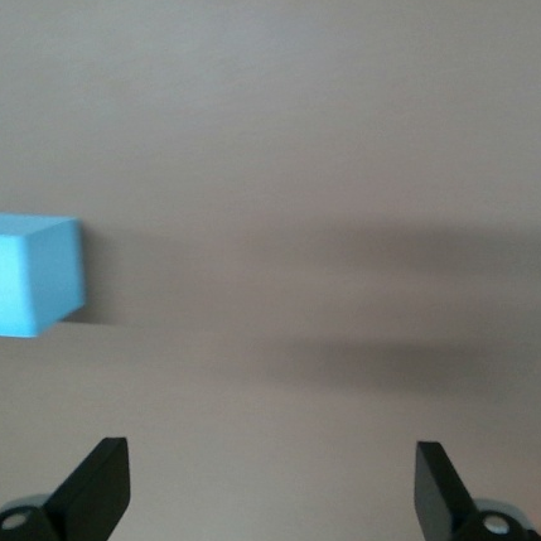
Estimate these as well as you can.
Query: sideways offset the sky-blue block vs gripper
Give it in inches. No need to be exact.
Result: 6 to the left
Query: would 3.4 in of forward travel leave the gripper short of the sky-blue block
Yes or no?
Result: Yes.
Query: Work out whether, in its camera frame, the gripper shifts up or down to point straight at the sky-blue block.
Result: up
